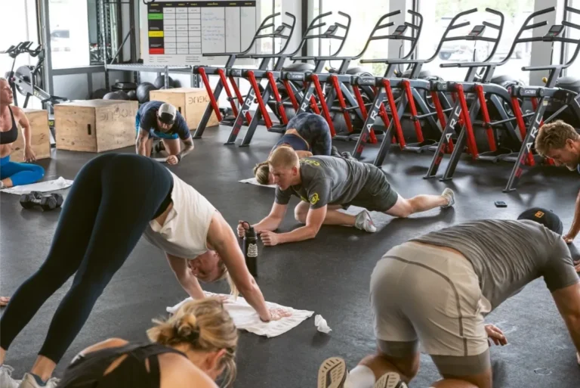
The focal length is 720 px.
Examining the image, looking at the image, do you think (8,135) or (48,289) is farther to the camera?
(8,135)

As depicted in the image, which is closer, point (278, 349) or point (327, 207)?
point (278, 349)

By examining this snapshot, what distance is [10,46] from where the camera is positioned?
10570 millimetres

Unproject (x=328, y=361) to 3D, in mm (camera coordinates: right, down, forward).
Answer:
(118, 506, 2184)

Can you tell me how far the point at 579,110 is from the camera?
6730 millimetres

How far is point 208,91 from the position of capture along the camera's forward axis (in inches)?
360

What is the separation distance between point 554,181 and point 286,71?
12.1 feet

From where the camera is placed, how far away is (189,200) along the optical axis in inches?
101

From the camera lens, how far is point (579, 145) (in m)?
3.21

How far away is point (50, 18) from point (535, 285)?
32.1 ft

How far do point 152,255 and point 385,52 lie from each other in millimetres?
6596

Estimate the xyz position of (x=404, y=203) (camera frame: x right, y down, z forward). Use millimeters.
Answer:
(815, 70, 5125)

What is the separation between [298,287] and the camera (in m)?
3.79

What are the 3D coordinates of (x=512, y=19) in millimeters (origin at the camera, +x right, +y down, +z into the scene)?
(2778, -2179, 8992)

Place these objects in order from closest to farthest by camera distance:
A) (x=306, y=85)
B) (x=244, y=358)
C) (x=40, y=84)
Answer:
(x=244, y=358), (x=306, y=85), (x=40, y=84)

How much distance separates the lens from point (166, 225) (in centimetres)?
252

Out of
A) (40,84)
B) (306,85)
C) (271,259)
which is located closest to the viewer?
(271,259)

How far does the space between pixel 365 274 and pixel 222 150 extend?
4393 millimetres

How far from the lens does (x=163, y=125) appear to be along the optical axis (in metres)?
6.31

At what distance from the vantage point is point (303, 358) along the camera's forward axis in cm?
293

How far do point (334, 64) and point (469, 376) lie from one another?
929 cm

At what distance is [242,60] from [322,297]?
6.83 m

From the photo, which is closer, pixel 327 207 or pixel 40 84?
pixel 327 207
